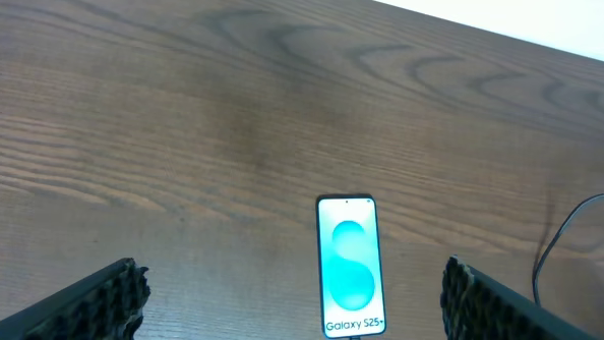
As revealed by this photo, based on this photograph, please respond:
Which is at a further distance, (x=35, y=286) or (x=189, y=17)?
(x=189, y=17)

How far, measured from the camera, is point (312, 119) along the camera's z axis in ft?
1.41

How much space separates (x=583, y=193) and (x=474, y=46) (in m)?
0.28

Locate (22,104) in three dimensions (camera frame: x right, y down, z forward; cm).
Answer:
(-30.9, -7.2, 35.6)

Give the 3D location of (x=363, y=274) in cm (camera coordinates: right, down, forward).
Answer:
(7.2, 12.2, 39.1)

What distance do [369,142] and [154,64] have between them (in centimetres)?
28.9

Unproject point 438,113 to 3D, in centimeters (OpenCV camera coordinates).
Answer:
(19.6, -8.1, 47.4)

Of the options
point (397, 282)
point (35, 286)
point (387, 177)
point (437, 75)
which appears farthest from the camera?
point (437, 75)

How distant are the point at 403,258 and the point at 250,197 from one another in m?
0.20

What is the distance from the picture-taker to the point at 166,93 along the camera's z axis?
15.51 inches

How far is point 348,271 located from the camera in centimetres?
38.8

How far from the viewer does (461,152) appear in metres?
0.47

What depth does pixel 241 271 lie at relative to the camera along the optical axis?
14.53 inches

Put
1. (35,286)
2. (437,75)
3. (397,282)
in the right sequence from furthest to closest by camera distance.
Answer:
(437,75) > (397,282) > (35,286)

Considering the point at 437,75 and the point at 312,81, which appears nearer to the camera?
the point at 312,81

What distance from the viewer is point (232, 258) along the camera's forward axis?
37.0 cm

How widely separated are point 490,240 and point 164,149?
1.431 ft

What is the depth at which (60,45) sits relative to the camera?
0.38 metres

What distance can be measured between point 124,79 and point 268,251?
0.27 metres

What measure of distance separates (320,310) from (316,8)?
0.40 meters

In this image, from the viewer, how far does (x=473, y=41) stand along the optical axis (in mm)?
520

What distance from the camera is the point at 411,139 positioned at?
45.5 centimetres

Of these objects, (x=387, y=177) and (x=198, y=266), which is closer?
(x=198, y=266)
